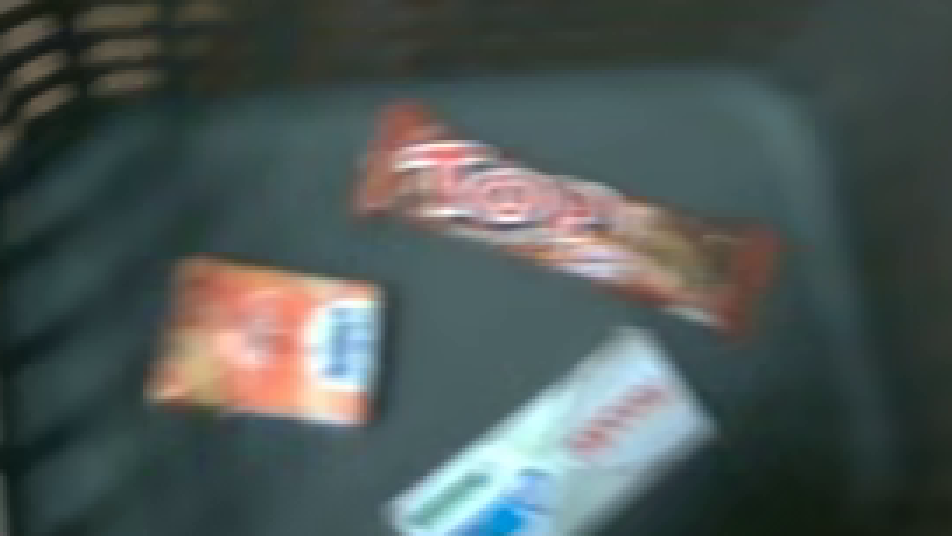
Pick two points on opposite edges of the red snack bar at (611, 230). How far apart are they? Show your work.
Real size ≈ 18.6 cm
Endpoints: (368, 151), (767, 281)
Apparent size = √((767 - 368)² + (281 - 151)²) = 420 px
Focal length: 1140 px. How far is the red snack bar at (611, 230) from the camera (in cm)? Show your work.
Distance from the camera = focal length × real size / apparent size = 1140 × 18.6 / 420 = 50.5 cm
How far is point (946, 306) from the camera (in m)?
0.476
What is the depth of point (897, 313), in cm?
50.3
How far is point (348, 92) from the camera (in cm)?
47.4
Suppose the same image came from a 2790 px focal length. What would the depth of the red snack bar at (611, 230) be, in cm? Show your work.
Distance from the camera = focal length × real size / apparent size = 2790 × 18.6 / 420 = 123.6 cm
